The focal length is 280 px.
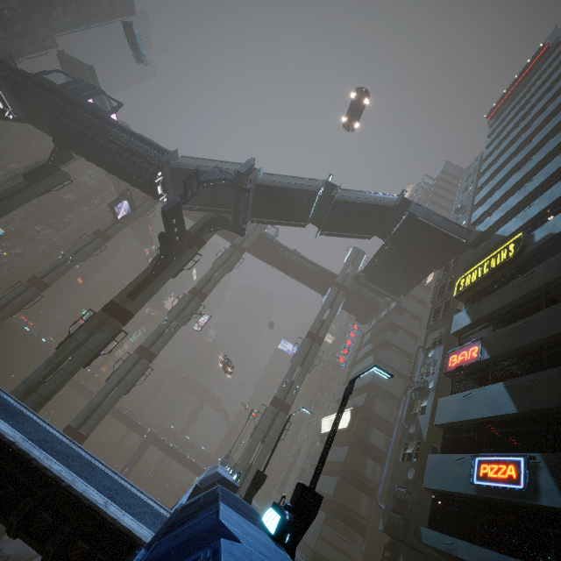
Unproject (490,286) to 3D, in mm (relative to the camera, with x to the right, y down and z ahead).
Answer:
(13004, 353, 17375)

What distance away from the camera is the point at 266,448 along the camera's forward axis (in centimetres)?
2791

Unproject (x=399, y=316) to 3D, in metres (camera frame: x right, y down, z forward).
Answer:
(16.14, 4.83, 38.12)

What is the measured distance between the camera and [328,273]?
42656 mm

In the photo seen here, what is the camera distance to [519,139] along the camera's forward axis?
24.5m

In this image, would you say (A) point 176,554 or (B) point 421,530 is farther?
(B) point 421,530

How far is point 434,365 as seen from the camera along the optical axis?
2109cm

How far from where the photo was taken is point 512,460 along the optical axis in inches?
382

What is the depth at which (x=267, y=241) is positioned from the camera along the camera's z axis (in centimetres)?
4394

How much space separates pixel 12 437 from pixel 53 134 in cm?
2797

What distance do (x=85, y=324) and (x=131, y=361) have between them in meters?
10.8

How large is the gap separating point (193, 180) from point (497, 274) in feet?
68.2

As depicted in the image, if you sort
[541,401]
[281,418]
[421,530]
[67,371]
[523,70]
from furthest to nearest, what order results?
1. [523,70]
2. [281,418]
3. [67,371]
4. [421,530]
5. [541,401]

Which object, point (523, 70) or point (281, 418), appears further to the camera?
point (523, 70)

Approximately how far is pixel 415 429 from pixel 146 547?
19360 millimetres

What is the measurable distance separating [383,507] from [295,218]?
76.5 feet

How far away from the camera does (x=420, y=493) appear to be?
616 inches

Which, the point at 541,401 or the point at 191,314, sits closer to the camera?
the point at 541,401

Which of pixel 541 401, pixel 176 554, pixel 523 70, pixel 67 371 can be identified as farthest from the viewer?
pixel 523 70

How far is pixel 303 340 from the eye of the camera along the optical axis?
114 ft

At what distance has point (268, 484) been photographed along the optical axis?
202 feet

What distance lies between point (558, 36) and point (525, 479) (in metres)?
42.7

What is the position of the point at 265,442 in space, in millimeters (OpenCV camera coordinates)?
(-1538, 16216, 28125)
